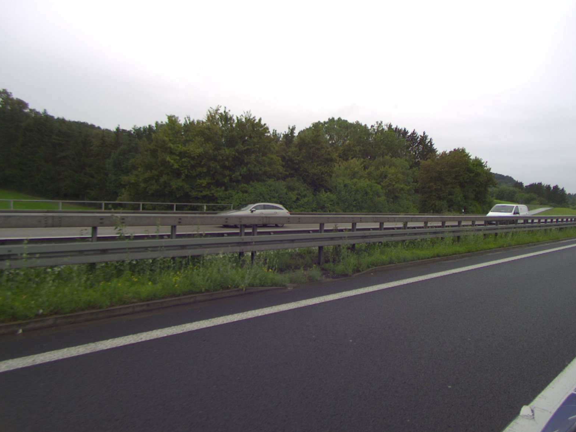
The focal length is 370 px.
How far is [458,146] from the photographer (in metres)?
54.4

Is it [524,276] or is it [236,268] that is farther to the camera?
[524,276]

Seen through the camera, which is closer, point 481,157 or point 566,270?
point 566,270

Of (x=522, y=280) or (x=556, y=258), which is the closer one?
(x=522, y=280)

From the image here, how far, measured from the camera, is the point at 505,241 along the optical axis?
15411 millimetres

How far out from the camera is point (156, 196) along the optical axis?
2839cm

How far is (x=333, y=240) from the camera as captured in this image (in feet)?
30.3

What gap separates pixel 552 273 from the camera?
29.7ft

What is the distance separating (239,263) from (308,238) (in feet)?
6.20

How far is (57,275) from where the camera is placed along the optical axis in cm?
564

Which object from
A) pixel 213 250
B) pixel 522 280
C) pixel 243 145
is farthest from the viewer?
pixel 243 145

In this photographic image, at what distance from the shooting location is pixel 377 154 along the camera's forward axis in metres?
71.4

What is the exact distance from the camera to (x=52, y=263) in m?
5.35

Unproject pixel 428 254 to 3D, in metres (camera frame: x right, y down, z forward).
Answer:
(4.32, 1.14, 11.27)

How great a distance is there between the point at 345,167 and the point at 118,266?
36374 mm

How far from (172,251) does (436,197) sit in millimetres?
50273

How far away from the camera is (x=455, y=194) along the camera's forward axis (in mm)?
50195

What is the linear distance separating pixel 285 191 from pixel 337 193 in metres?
6.86

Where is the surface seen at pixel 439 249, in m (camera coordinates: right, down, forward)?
(4.89, 1.05, 11.84)

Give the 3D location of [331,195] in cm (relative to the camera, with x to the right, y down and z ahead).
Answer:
(397, -184, 3376)

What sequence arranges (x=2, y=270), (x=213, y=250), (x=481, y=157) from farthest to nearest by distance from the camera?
1. (x=481, y=157)
2. (x=213, y=250)
3. (x=2, y=270)

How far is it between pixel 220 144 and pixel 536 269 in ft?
82.7

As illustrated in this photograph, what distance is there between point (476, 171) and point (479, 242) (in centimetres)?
4226
